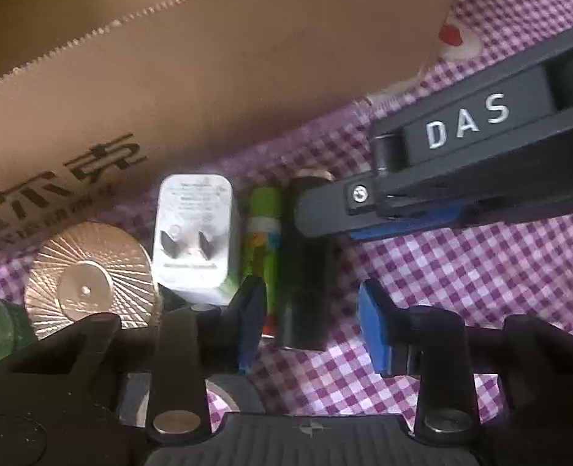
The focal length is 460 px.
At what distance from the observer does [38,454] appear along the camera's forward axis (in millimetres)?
53

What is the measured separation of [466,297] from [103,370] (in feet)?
0.601

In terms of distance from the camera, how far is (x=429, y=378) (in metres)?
0.074

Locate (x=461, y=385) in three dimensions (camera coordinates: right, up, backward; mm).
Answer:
(29, -27, -71)

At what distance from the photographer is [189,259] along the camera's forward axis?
17.3cm

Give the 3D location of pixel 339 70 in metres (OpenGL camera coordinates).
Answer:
(0.025, 0.079, -0.212)

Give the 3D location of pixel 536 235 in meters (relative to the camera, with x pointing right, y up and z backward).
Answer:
(0.135, -0.004, -0.222)

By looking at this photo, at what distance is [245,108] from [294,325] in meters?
0.100

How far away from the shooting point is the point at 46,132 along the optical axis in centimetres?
15.4

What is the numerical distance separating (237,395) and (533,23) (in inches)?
11.89

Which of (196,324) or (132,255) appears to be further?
(132,255)

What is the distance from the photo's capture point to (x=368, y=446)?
59mm

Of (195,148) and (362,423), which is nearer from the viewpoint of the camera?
(362,423)

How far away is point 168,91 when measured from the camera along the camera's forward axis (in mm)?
169

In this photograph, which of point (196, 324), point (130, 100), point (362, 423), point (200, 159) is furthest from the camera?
point (200, 159)

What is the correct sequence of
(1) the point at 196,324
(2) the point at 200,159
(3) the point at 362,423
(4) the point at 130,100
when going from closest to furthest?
1. (3) the point at 362,423
2. (1) the point at 196,324
3. (4) the point at 130,100
4. (2) the point at 200,159

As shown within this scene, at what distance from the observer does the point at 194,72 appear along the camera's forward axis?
0.166 metres

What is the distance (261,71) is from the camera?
0.608 ft

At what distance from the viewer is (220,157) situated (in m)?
0.238

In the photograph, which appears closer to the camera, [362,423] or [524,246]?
[362,423]

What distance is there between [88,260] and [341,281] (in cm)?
11.6

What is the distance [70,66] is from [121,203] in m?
0.110

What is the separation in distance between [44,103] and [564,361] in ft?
0.552
